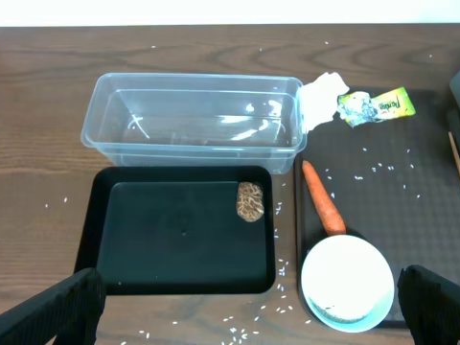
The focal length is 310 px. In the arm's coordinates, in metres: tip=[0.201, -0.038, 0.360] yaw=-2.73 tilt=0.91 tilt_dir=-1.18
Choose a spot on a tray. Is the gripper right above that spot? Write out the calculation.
Tray: at (170, 243)
Going straight down, the gripper lands at: (243, 314)
Error right in the image ~ -0.112 m
Error up in the image ~ 0.096 m
Image right, in the arm's axes = (cos(yaw), sin(yaw)) = (cos(-2.73), sin(-2.73)) = (-0.916, -0.400)
Image up, in the arm's axes = (-sin(yaw), cos(yaw)) = (0.400, -0.916)
Move = error right * image right + error up * image up = -0.112 * (-0.916, -0.400) + 0.096 * (0.400, -0.916) = (0.141, -0.043) m
New position = tip + move = (0.201, -0.038) + (0.141, -0.043) = (0.342, -0.081) m
Length of the move = sqrt(0.141**2 + (-0.043)**2) = 0.147 m
Lined up (within 0.02 m)? 0.147 >= 0.02, so no
